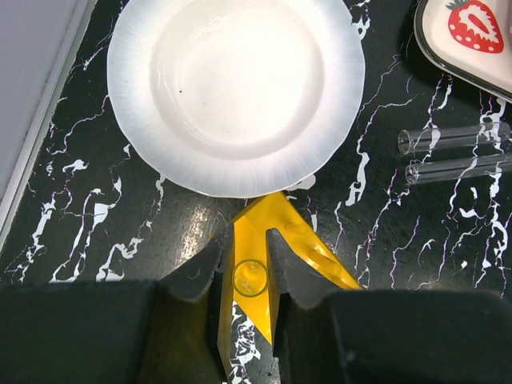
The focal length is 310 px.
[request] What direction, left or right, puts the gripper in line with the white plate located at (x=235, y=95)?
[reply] Left, as far as I can tell.
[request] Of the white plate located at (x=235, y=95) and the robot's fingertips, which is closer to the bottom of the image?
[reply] The robot's fingertips are closer to the bottom edge than the white plate located at (x=235, y=95).
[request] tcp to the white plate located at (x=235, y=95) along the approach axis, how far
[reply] Approximately 167 mm.
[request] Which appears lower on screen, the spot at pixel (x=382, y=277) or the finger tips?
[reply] In the 2D image, the spot at pixel (x=382, y=277) appears lower than the finger tips.
